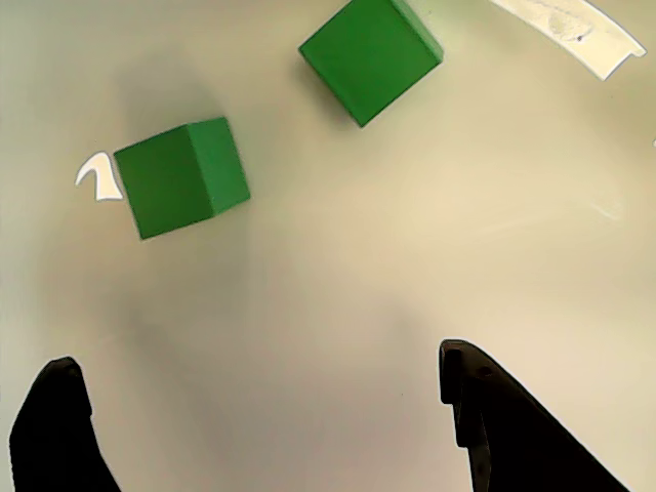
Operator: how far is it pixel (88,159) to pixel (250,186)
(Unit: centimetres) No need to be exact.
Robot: ~6cm
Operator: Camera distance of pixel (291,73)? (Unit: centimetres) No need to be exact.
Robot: ~13cm
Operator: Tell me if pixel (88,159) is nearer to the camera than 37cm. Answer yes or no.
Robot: yes
